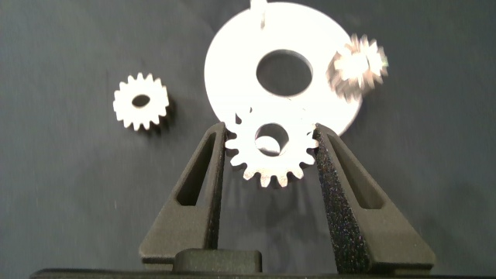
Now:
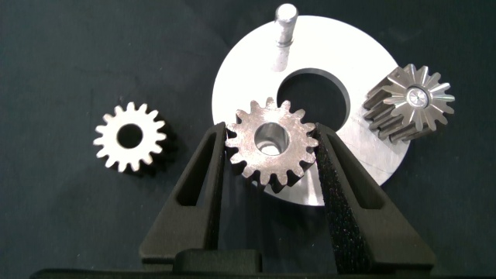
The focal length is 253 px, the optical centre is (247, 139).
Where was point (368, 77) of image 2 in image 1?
[327, 52]
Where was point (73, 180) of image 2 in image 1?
[96, 141]
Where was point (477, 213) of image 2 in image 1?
[413, 154]
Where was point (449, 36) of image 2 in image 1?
[394, 18]
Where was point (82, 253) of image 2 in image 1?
[107, 194]
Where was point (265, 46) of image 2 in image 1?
[244, 30]
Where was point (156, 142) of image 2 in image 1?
[162, 107]
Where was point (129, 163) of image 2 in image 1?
[141, 124]
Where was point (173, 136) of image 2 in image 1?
[174, 103]
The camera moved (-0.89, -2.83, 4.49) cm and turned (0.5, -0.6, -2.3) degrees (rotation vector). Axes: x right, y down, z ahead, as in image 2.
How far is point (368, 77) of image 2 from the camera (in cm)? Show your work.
Same point in image 1: (327, 52)
Lens distortion: small
Without the rotation = (327, 52) rotated by (-0.5, 0.6, 2.3) degrees = (333, 57)
Shift in x = 333 - 368 = -35 px
Pixels from centre = 333 - 247 = 86 px
Depth = (focal length × move right - pixels from centre × move ahead) / shift = (253 × (-0.89) - 86 × 4.49) / (-35) = (-225.17 - 386.14) / (-35) = -611.31 / (-35) = 17.5 cm
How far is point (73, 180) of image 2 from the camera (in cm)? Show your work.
Same point in image 1: (96, 141)
Lens distortion: small
Without the rotation = (96, 141) rotated by (-0.5, 0.6, 2.3) degrees = (100, 137)
Shift in y = 137 - 180 = -43 px
Pixels from centre = 137 - 139 = -2 px
Depth = (focal length × move down - pixels from centre × move ahead) / shift = (253 × (-2.83) - (-2) × 4.49) / (-43) = (-715.99 - (-8.98)) / (-43) = -707.01 / (-43) = 16.4 cm
